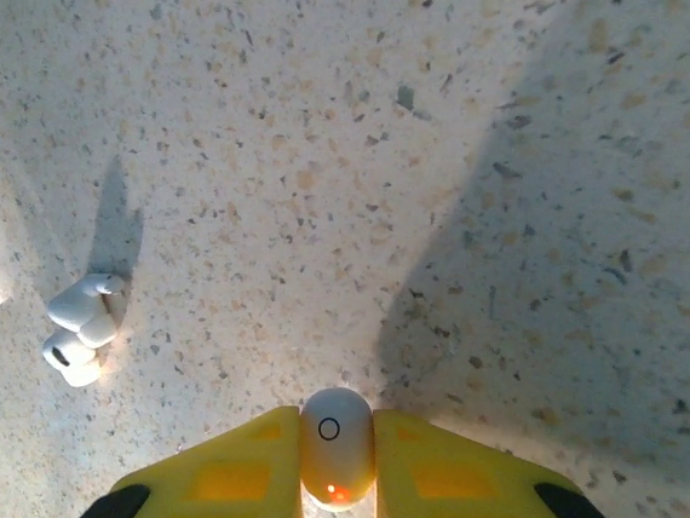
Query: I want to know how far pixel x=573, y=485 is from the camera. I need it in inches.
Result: Somewhere near 2.5 inches.
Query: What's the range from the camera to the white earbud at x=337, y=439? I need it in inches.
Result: Somewhere near 3.3 inches.
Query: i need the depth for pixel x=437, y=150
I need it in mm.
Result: Maybe 80 millimeters.
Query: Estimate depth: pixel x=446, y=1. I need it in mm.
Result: Close to 74 millimeters.
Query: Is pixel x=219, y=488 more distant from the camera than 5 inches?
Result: nope
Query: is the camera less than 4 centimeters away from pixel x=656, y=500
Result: nope
